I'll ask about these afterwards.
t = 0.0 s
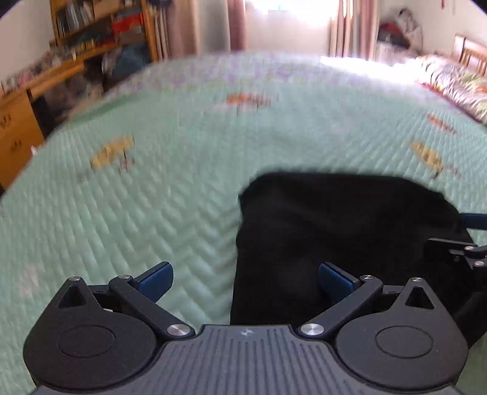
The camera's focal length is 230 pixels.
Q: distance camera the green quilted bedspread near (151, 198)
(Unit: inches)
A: Approximately 10.4 inches
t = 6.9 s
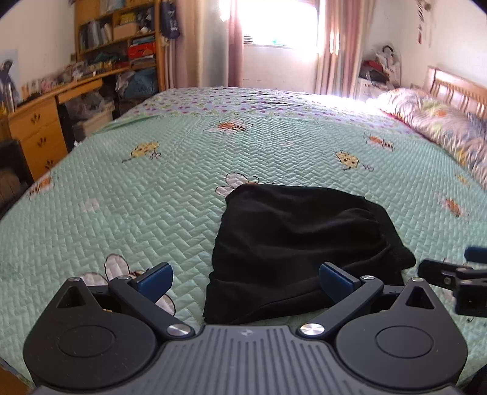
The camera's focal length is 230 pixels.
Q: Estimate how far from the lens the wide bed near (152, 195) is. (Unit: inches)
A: Approximately 17.2 inches
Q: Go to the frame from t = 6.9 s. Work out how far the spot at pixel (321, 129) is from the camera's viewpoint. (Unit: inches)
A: Approximately 31.4 inches
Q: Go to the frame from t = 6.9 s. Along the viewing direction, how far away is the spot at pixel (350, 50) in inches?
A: Approximately 71.7 inches
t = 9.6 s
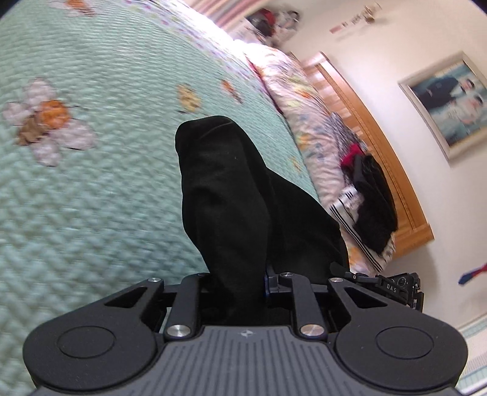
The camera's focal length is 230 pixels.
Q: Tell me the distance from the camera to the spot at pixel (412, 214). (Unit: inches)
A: Approximately 46.5 inches
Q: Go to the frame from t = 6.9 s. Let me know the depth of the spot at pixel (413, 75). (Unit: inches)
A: Approximately 61.3 inches
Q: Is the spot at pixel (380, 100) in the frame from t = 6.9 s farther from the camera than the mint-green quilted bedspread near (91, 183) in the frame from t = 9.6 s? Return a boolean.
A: True
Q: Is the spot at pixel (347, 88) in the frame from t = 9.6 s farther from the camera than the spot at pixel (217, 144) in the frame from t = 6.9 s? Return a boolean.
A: True
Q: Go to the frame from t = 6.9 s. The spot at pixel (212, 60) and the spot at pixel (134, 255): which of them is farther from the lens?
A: The spot at pixel (212, 60)
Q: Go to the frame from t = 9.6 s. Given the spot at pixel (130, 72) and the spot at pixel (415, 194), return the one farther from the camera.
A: The spot at pixel (415, 194)
